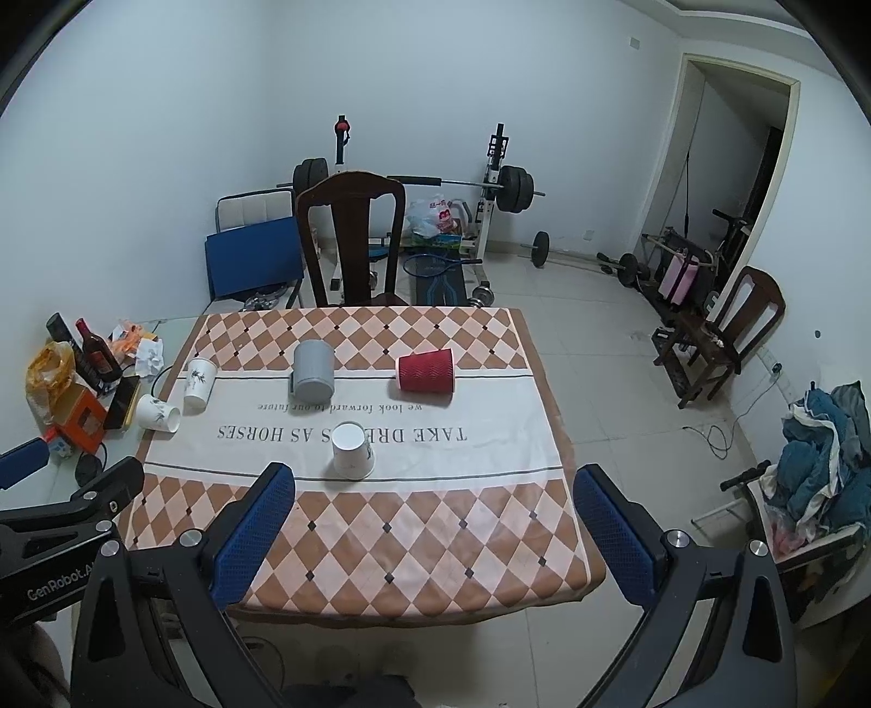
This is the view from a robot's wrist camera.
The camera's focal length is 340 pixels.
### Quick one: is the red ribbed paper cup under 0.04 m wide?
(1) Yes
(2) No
(2)

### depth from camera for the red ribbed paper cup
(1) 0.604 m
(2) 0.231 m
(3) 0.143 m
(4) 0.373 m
(1)

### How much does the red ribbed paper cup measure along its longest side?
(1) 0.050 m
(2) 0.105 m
(2)

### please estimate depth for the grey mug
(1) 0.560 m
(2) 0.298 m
(1)

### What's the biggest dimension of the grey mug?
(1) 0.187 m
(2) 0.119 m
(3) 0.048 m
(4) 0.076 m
(2)

